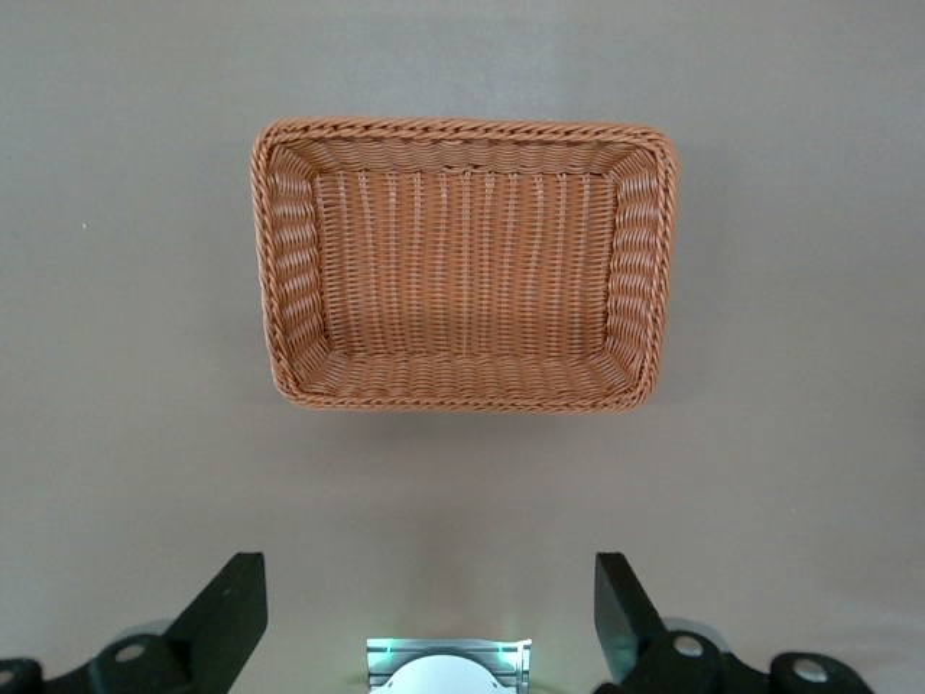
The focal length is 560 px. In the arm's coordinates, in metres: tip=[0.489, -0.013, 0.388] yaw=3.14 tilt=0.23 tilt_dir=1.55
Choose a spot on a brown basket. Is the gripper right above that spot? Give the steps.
Brown basket: pixel (454, 263)
Going straight down, the gripper lands at: (456, 291)
Offset right in the picture ≈ -0.001 m
Offset up in the picture ≈ 0.027 m
Picture right, in the arm's axes = (cos(yaw), sin(yaw)) = (cos(3.14), sin(3.14)) = (-1.000, 0.002)
Picture up, in the arm's axes = (-sin(yaw), cos(yaw)) = (-0.002, -1.000)
Move = offset right · picture right + offset up · picture up = -0.001 · (-1.000, 0.002) + 0.027 · (-0.002, -1.000) = (0.001, -0.027) m
Target = tip + move = (0.489, -0.013) + (0.001, -0.027) = (0.490, -0.040) m
Length of the move = √(0.001² + (-0.027)²) = 0.027 m
Lined up (within 0.02 m)? 0.027 ≥ 0.02, so no
